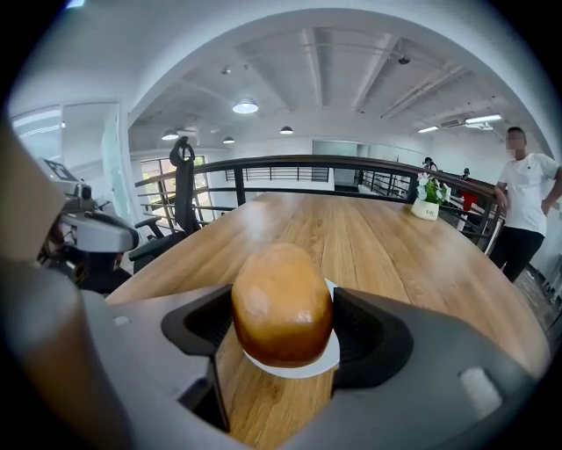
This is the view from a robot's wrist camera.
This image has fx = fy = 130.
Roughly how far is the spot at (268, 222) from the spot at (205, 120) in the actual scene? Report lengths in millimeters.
I'd say 6474 mm.

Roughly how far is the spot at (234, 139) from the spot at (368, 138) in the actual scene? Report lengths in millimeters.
I'd say 6065 mm.

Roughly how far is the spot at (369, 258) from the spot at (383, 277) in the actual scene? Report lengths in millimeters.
I'd say 54 mm.

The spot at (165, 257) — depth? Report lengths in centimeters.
Close to 25.8 cm.

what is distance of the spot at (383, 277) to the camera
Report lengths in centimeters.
Depth: 20.2 cm.

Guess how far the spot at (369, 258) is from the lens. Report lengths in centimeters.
It's roughly 25.0 cm from the lens.

